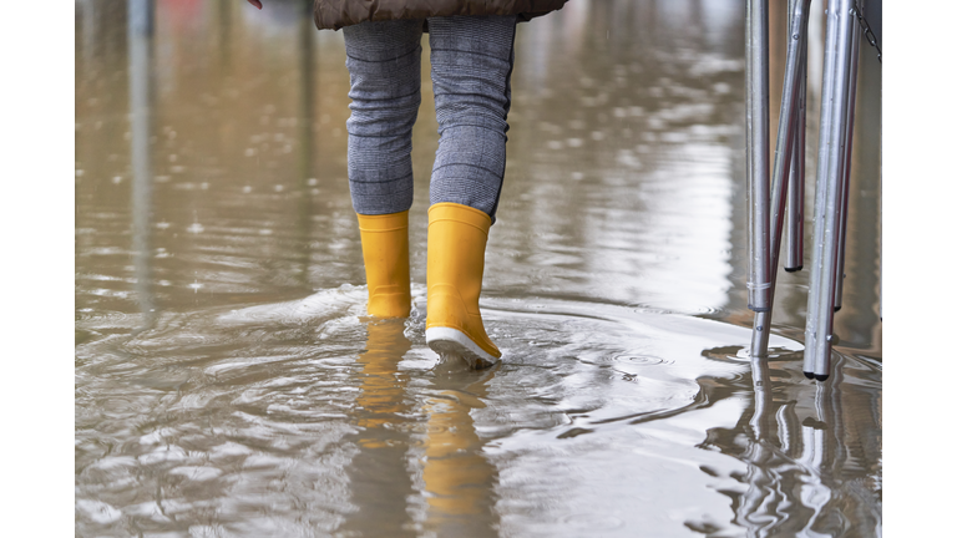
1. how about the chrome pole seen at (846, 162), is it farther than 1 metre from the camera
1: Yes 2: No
1
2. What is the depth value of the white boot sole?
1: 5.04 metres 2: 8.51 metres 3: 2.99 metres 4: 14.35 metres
3
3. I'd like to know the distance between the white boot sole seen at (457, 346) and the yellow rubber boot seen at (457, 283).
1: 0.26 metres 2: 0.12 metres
2
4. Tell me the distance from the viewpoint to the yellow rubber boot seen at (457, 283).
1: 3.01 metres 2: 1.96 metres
1
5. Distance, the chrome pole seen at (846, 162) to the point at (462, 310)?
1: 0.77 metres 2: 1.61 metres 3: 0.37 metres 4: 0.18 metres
1
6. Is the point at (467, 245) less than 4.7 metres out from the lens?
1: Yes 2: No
1
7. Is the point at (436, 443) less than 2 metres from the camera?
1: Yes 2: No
2
